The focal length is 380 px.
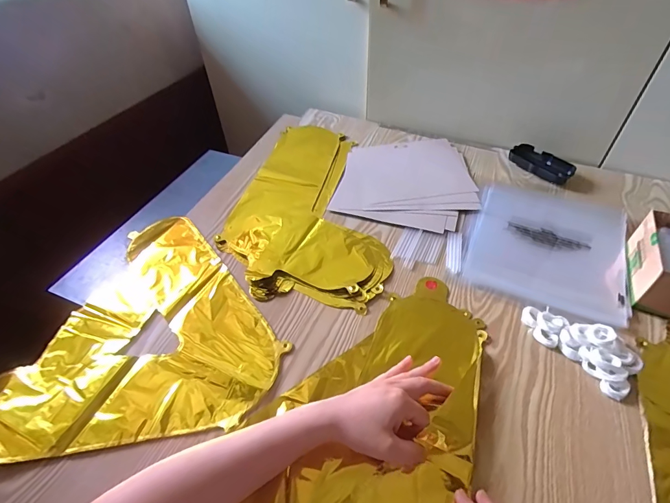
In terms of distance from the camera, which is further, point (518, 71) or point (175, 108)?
point (175, 108)

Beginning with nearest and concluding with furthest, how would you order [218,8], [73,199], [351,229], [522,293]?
[522,293]
[351,229]
[73,199]
[218,8]

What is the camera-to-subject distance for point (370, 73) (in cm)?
80.8

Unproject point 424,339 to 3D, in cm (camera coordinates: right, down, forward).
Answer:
(11.2, 11.0, 47.0)

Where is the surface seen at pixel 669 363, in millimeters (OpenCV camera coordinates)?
(385, 129, 436)

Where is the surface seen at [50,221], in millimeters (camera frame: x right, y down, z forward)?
(-638, -67, 846)

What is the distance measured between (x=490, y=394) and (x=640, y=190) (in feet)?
1.678

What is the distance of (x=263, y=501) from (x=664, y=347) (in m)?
0.483

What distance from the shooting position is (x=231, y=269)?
55.7 cm

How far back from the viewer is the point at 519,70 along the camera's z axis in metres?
0.851

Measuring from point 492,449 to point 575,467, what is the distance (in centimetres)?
7.9

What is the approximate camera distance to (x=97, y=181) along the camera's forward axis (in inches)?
34.35

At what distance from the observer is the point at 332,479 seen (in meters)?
0.365

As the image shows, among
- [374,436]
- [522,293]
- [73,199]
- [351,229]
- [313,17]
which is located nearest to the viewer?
[374,436]

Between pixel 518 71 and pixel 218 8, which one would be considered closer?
pixel 518 71

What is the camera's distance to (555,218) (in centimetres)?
60.7

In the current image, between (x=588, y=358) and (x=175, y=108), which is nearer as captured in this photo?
(x=588, y=358)

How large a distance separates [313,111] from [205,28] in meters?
0.420

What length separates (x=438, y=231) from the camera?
0.595 metres

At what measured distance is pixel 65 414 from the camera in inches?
16.46

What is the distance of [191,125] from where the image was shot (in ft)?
3.492

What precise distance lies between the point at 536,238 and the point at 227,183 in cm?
53.1

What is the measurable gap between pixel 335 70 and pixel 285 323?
1164mm
